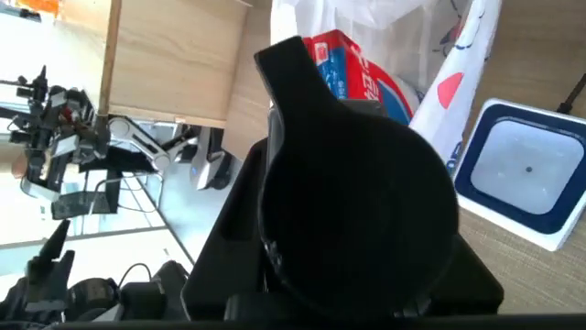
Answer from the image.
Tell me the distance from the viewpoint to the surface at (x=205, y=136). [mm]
Around 1925 millimetres.
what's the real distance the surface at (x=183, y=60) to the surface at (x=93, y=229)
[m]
Close to 2.63 metres.
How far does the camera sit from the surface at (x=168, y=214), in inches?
Maybe 114 inches.
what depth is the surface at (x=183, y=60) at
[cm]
Estimated at 63 centimetres.
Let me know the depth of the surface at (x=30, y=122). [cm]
It's roughly 121 centimetres from the lens.
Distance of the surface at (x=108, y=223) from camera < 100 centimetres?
No
